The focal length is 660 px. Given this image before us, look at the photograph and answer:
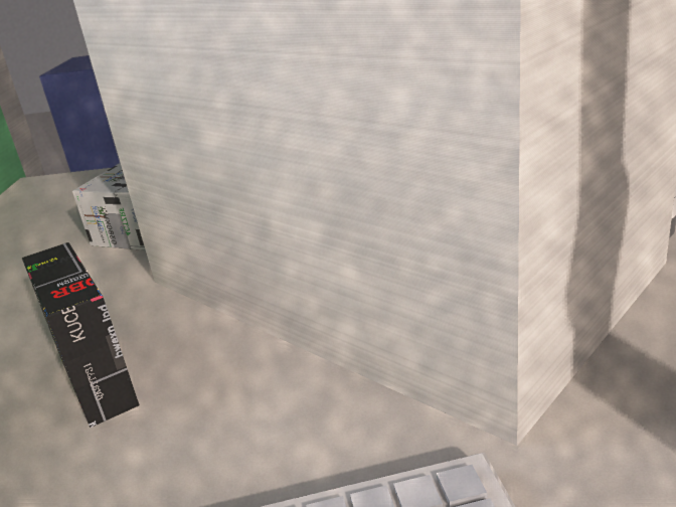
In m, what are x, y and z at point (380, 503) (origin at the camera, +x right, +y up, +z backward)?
(0.017, -0.103, -0.272)

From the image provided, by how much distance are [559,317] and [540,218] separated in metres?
0.066

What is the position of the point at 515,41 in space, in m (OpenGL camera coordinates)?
(0.061, 0.073, -0.229)

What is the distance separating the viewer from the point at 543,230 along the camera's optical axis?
11.01 inches

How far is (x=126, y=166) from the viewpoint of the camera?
1.485ft

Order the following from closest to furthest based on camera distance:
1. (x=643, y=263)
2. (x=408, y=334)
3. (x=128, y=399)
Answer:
1. (x=408, y=334)
2. (x=128, y=399)
3. (x=643, y=263)

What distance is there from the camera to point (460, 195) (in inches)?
10.75

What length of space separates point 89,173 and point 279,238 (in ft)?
1.536

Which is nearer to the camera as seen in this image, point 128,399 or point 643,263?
point 128,399

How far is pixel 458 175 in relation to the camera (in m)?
0.269

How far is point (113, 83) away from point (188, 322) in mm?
163

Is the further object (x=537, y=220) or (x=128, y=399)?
(x=128, y=399)

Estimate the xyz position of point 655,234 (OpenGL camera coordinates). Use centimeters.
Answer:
(19.2, 1.1, -40.6)

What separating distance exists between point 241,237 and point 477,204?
17.0cm

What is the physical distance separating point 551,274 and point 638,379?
9.4 cm

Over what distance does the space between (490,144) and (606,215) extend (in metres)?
0.112

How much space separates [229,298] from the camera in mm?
435

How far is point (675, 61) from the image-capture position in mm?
358

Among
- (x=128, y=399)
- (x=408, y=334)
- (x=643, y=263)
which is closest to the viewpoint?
(x=408, y=334)

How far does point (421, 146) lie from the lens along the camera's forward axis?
275mm

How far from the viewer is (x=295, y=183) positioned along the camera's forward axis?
0.340 metres

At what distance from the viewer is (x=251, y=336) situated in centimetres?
42.1
